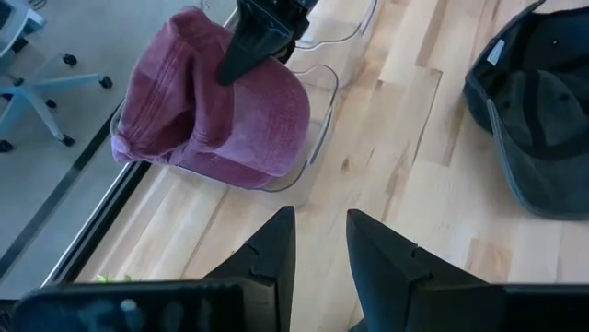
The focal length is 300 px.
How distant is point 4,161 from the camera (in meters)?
1.61

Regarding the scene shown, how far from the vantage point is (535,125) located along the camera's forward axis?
0.39 meters

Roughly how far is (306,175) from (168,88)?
209 millimetres

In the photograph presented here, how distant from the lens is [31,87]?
5.171 feet

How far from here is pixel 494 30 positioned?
46.6 cm

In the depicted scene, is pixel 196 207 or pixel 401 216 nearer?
pixel 401 216

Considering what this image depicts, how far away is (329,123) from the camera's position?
1.449 ft

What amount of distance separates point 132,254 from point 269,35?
337mm

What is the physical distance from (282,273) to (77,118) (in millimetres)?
2043

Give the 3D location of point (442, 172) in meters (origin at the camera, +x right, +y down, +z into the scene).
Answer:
(0.189, 0.005, 0.385)

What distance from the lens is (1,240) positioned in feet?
4.65

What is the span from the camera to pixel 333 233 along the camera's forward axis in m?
0.37

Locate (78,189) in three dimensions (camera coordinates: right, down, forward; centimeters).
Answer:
(-108.5, 10.2, 146.6)

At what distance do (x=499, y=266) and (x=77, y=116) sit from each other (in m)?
2.03

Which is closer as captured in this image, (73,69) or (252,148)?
(252,148)

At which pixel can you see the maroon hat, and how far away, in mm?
(213,102), 279 mm

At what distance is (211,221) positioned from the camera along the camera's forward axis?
0.41 m
